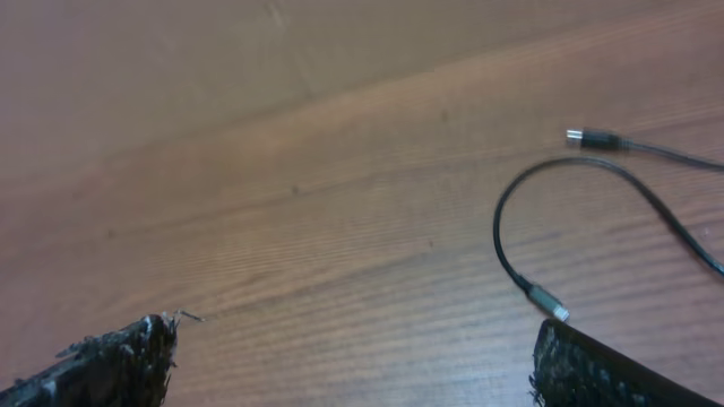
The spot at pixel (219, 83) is 2.4 in above the table.
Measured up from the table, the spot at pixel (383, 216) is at 0.0 in.
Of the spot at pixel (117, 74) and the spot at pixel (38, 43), the spot at pixel (117, 74) is lower.
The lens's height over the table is 11.2 in.
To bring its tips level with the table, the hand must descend 7.6 in.
